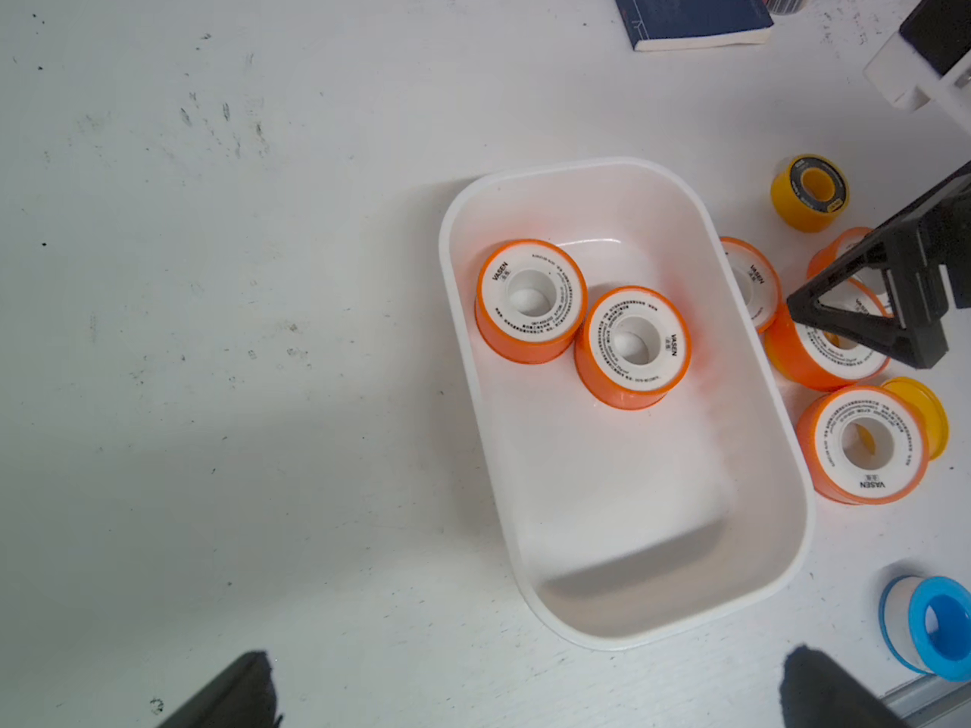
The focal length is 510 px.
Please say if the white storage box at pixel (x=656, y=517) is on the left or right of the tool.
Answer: Right, no doubt.
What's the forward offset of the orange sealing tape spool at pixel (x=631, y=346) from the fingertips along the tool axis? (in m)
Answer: It's 0.257 m.
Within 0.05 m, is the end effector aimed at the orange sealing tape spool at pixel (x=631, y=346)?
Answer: no
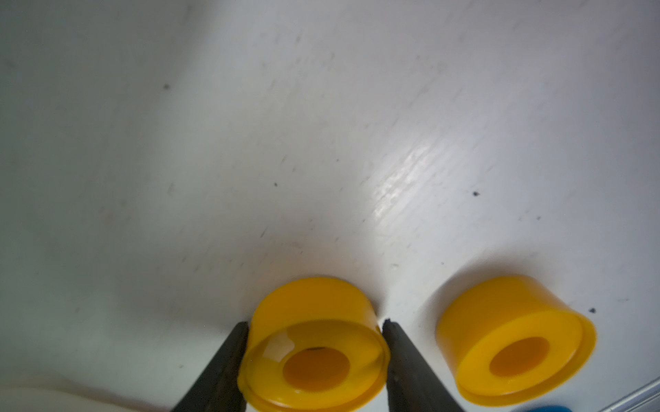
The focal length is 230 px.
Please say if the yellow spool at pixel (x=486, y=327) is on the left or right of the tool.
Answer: Right, no doubt.
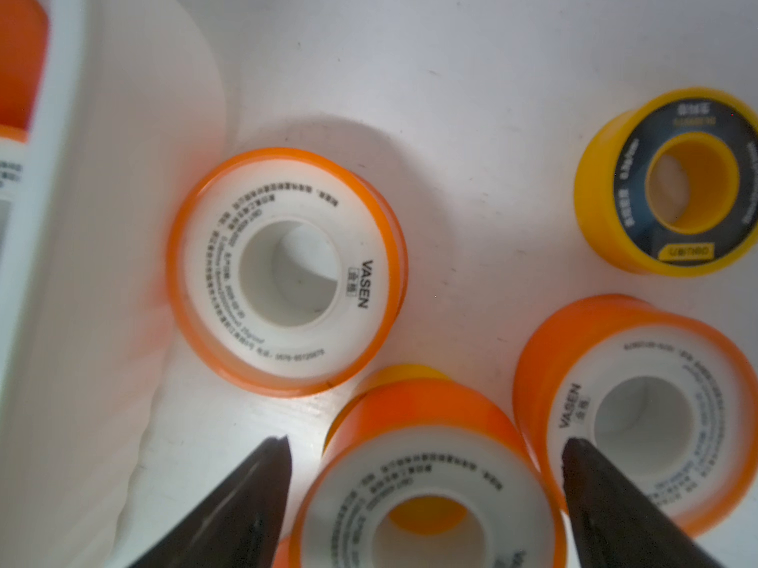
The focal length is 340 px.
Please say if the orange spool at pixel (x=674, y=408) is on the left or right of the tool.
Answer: Right, no doubt.
